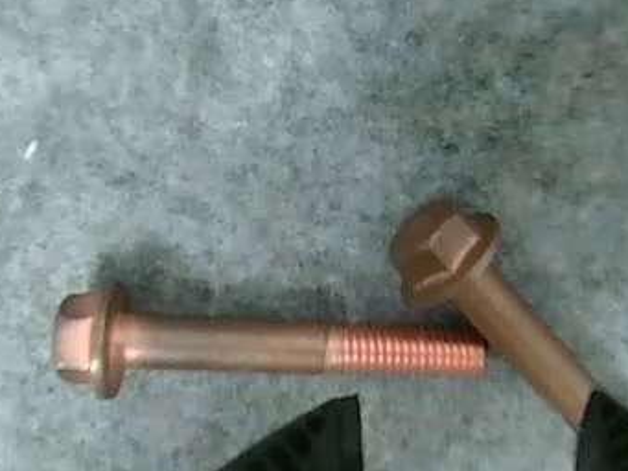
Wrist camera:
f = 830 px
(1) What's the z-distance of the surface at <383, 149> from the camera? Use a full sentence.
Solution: The camera's distance to the surface at <383, 149> comes out to 14.4 cm.
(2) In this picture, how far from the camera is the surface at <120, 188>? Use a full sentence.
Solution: Looking through the camera, the surface at <120, 188> is about 15.0 cm away.
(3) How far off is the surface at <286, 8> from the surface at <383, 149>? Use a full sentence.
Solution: Between the surface at <383, 149> and the surface at <286, 8>, the distance is 2.8 cm.
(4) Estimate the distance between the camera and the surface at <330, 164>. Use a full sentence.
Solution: The z-distance from the camera to the surface at <330, 164> is 14.5 cm.
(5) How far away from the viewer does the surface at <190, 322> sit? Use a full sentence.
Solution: The camera is separated from the surface at <190, 322> by 14.7 cm.
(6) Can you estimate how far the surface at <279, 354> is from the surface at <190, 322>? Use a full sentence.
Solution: The vector from the surface at <190, 322> to the surface at <279, 354> has a length of 1.6 cm.
